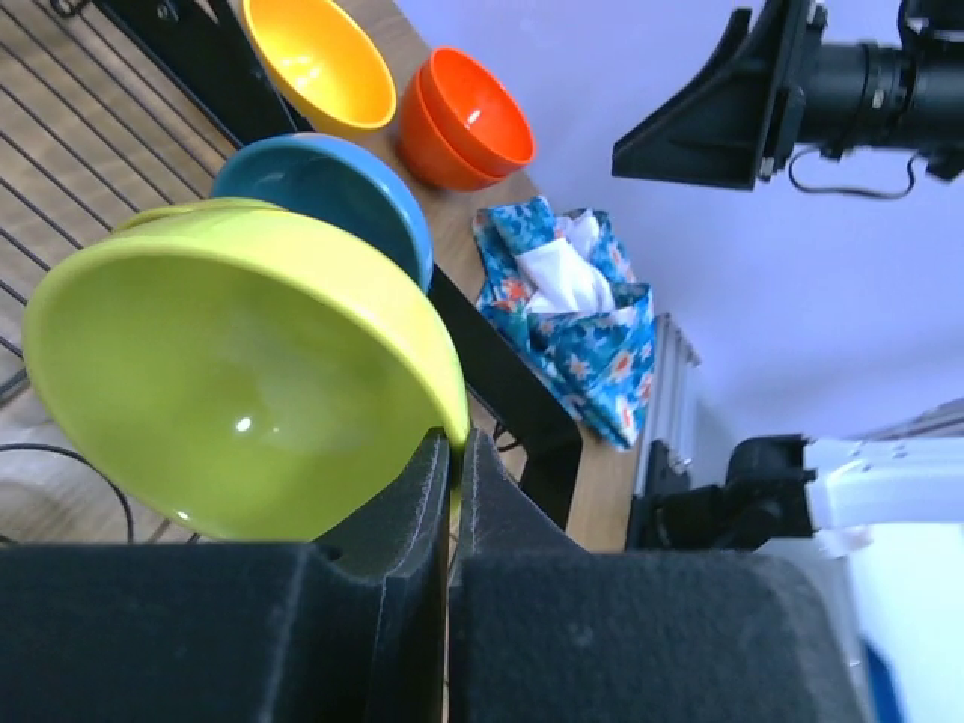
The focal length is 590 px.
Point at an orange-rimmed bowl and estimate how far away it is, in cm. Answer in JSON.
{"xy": [479, 109], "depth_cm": 50.5}
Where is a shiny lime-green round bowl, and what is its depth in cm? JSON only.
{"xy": [238, 362], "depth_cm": 18.1}
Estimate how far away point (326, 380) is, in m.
0.187
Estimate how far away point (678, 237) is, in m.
0.710
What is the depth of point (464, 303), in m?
0.368
